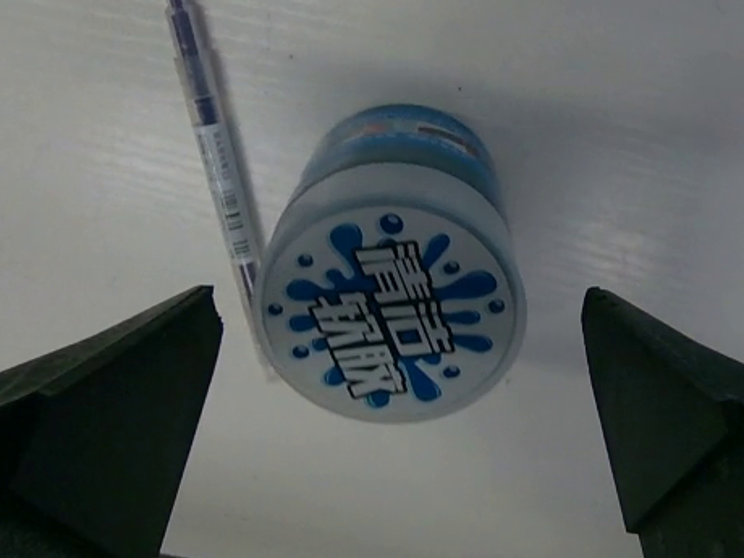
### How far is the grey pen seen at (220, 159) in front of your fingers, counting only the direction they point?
Approximately 6.3 cm.

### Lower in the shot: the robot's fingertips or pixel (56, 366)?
Pixel (56, 366) is lower in the shot.

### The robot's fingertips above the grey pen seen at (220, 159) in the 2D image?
No.

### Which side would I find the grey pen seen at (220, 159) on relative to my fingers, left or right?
I'd say left.

